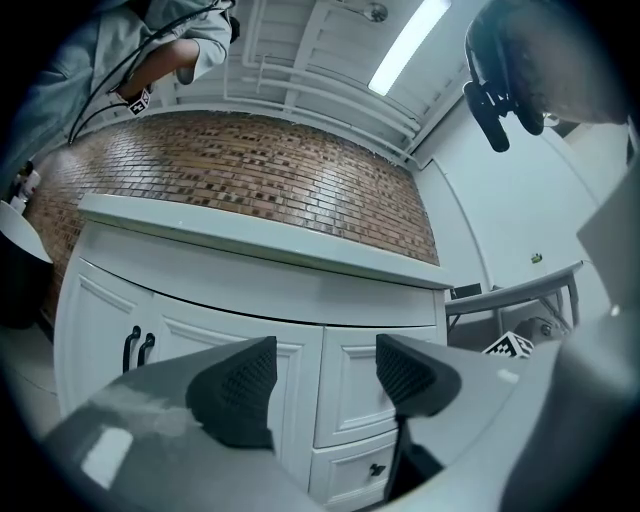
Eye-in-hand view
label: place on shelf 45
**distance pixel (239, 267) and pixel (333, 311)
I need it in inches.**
6.7 inches

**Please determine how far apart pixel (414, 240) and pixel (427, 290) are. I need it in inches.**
37.5 inches

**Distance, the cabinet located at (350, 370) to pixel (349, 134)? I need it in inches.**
82.5 inches

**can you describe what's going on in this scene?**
a gripper with black fingertips is pointed at a white cabinet with dark handles, in front of a brick wall. someone in a light-coloured top is partly visible at the upper left, and there's a table off to the right. pipes and a bright light run along the white ceiling.

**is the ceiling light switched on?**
yes, it's on

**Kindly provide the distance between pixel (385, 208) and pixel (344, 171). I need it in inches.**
18.3 inches

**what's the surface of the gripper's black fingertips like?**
textured, with small raised bumps

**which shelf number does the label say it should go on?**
it should go on shelf 45.

